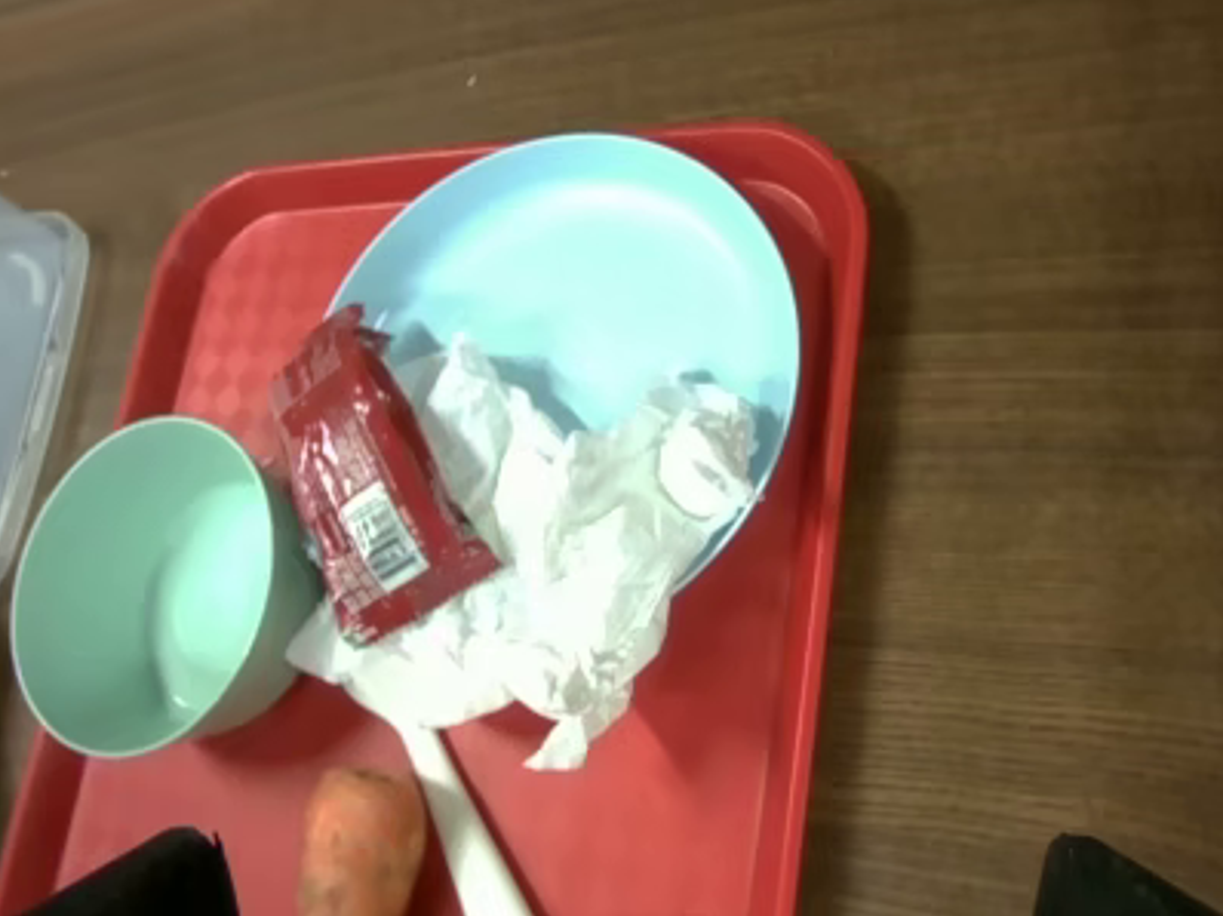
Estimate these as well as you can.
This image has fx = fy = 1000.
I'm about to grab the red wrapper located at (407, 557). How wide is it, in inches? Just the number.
1.9
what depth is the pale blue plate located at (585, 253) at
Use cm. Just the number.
36.1
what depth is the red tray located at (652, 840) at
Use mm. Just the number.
303
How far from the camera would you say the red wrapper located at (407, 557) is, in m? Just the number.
0.316
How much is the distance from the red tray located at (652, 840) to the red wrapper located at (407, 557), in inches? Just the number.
4.6
